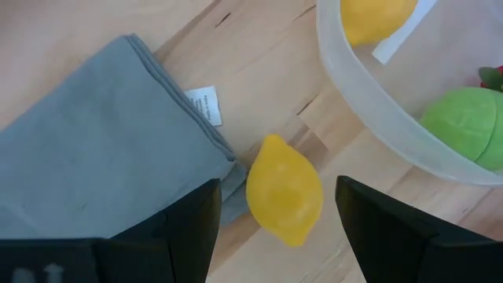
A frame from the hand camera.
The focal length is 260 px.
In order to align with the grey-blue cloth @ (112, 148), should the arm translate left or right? Left.
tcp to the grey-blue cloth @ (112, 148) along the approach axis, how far 4.4 centimeters.
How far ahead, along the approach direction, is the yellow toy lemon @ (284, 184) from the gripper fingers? 2.0 centimeters.
